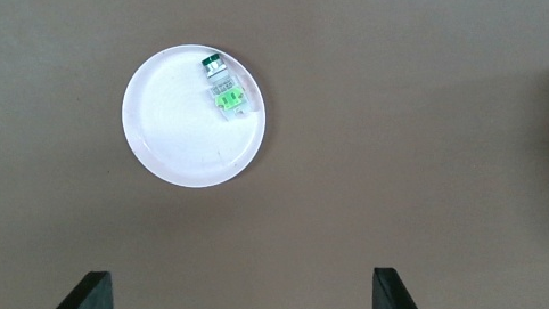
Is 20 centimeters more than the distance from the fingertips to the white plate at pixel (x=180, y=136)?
No.
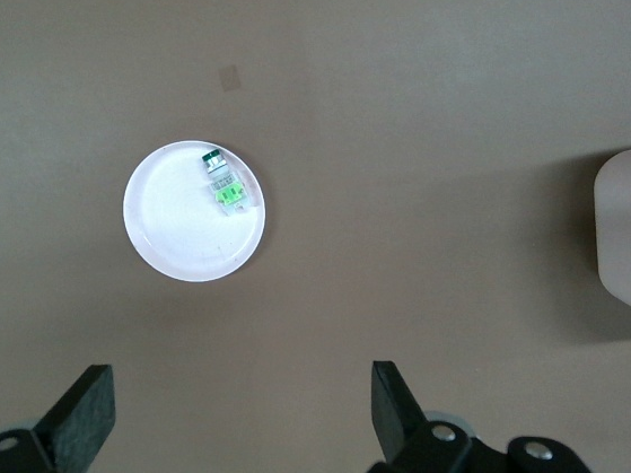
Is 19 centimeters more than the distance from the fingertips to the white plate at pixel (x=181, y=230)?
No.
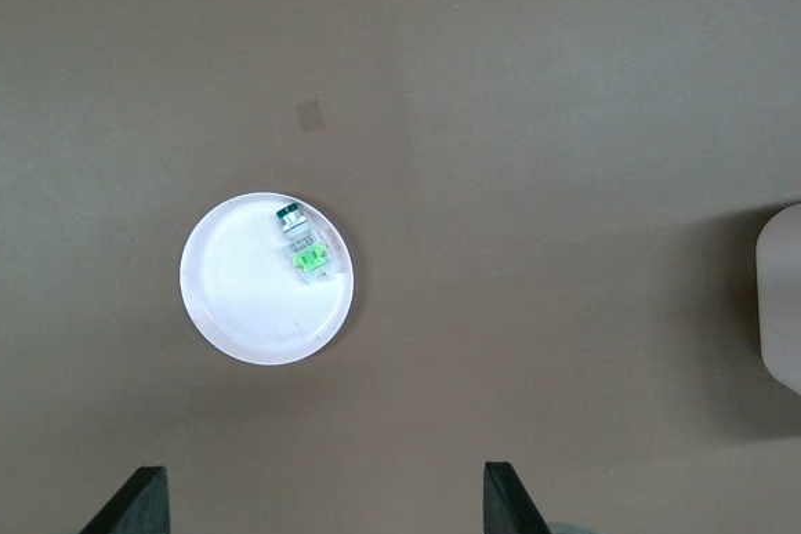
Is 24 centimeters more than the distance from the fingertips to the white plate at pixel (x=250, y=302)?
No.
